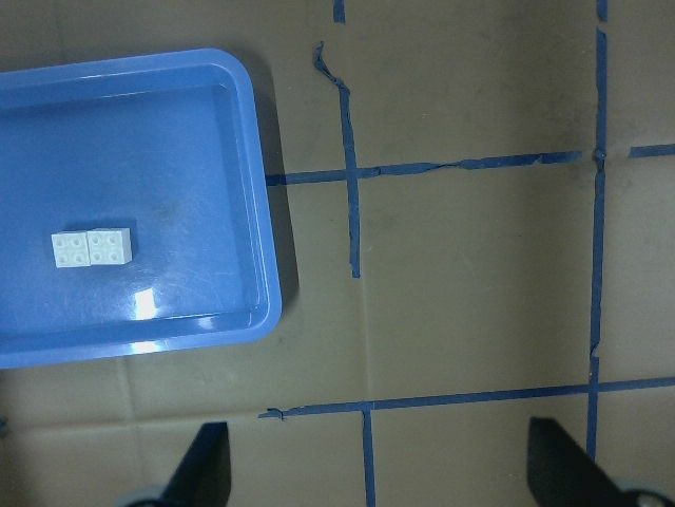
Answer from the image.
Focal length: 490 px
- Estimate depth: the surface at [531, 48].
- Around 44.4 cm
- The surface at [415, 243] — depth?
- Around 47.9 cm
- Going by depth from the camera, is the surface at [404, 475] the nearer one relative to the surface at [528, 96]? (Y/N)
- N
